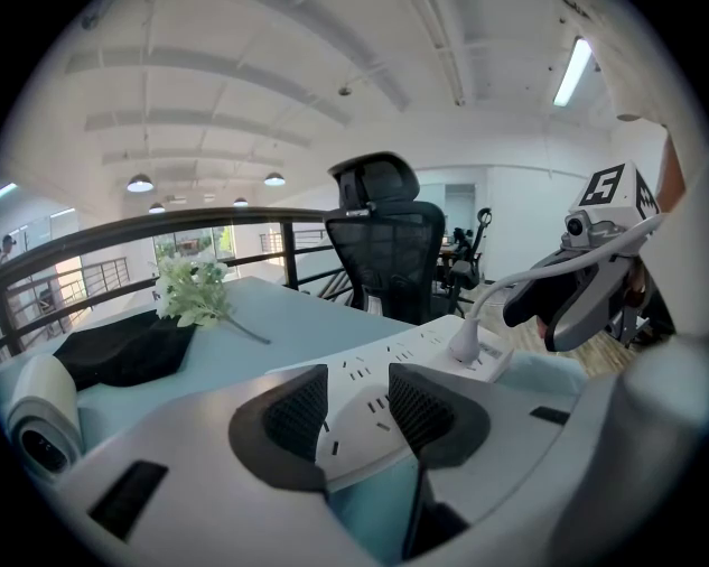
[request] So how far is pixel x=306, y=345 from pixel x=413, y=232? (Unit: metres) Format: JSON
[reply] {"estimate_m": 0.463}
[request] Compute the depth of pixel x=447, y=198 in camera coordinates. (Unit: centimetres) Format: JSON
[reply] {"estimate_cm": 420.3}
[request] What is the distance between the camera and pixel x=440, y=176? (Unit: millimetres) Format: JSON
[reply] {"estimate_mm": 3662}
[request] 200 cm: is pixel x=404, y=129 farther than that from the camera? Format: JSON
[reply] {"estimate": true}
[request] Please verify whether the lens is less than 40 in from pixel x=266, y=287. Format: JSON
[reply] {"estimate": true}
